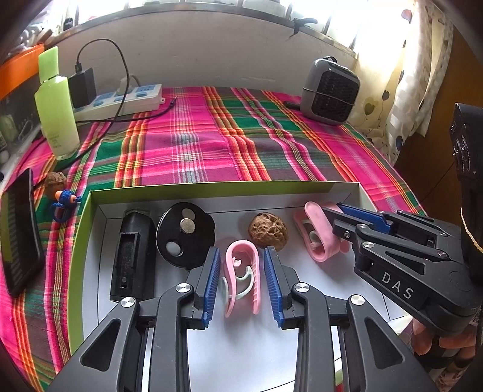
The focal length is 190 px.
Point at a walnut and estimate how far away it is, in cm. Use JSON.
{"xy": [268, 231], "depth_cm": 12.2}
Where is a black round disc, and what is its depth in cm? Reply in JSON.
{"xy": [184, 235], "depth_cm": 11.2}
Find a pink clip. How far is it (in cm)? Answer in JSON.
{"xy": [241, 271], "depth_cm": 11.5}
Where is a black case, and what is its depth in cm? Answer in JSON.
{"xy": [131, 253], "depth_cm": 9.7}
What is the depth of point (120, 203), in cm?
11.6
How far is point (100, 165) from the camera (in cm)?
16.1
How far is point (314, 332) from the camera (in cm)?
5.0
